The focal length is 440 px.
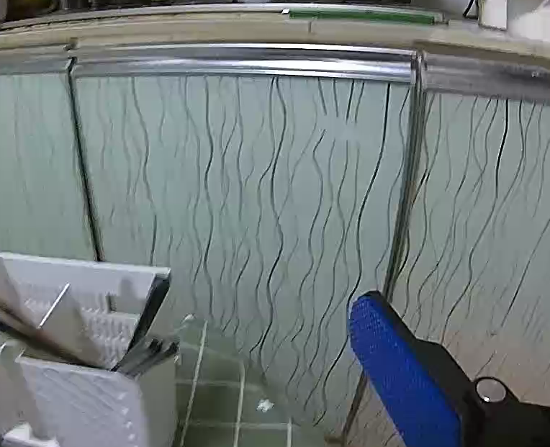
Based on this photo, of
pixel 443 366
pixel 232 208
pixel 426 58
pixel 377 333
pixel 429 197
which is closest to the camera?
pixel 443 366

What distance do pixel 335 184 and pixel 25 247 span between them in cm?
57.0

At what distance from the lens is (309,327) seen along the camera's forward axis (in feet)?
2.110

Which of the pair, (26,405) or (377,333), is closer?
(377,333)

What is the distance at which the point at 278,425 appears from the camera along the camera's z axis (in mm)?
393

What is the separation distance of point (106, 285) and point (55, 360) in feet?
0.233

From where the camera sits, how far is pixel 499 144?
44.4cm

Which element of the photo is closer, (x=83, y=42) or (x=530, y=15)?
(x=530, y=15)

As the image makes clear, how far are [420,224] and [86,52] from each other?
0.479 meters

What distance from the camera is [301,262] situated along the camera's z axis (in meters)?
0.592

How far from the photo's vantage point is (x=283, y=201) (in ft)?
1.821

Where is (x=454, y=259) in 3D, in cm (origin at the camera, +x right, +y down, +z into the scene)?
(22.7, 4.8, 52.1)

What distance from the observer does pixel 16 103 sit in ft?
1.888

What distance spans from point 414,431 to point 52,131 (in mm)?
637

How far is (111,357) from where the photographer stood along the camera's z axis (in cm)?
32.7

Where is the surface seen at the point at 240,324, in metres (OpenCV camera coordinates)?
(-0.050, 0.157, 0.673)

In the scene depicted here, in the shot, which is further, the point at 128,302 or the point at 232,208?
the point at 232,208

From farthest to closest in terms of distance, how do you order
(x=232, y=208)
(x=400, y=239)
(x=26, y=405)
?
(x=232, y=208)
(x=400, y=239)
(x=26, y=405)

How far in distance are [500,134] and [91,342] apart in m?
0.453

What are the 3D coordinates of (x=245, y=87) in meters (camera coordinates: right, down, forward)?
(-0.031, -0.157, 0.496)

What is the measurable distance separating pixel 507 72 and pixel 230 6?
365mm

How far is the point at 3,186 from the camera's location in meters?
0.665

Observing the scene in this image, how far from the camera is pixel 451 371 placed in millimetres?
90
